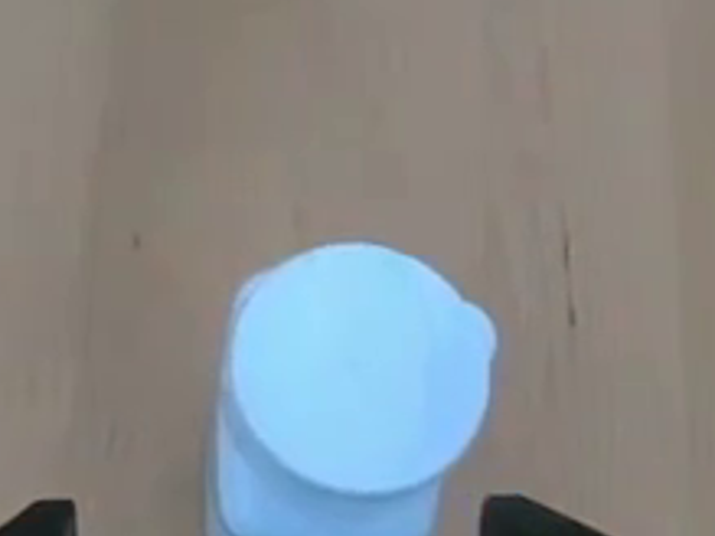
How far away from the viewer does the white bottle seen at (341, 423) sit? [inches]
Depth: 6.0 in.
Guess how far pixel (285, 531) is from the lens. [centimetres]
16.7 cm from the camera.
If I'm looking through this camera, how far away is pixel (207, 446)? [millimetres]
Roughly 231 mm.
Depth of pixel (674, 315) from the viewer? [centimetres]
It's 26.3 cm away.
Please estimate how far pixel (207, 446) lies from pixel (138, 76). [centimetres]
Estimated: 9.5 cm.
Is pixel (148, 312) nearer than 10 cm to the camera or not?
nope
